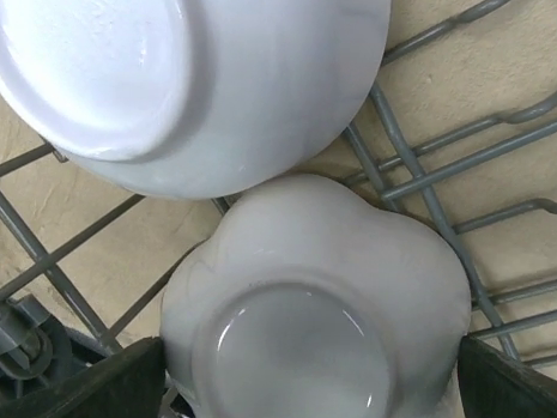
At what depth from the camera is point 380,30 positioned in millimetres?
133

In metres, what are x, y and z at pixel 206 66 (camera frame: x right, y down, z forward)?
(-0.014, -0.029, 0.106)

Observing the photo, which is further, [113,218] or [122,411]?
[113,218]

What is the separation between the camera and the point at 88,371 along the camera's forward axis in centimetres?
11.5

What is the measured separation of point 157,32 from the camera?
0.106 meters

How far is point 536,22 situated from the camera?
5.07 inches

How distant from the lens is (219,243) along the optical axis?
133mm

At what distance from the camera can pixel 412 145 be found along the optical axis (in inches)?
6.17

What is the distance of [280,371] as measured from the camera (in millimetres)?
120

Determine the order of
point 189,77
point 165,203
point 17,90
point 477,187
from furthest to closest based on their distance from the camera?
point 165,203
point 477,187
point 17,90
point 189,77

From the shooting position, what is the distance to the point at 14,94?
0.419ft

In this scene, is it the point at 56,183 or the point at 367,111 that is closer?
the point at 367,111

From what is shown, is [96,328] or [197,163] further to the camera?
[96,328]

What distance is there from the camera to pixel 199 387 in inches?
4.92

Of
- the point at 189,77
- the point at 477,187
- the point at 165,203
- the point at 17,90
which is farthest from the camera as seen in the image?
the point at 165,203

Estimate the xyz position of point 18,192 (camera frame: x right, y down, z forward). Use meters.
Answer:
(-0.115, -0.007, 0.239)

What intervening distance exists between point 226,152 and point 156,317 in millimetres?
145

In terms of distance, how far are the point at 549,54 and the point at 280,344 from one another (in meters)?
0.101

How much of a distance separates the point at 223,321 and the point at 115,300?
144 mm

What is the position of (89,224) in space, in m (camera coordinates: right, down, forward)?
(-0.081, 0.007, 0.231)

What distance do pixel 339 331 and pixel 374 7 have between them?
78 mm

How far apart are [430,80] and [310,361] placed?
0.085 m
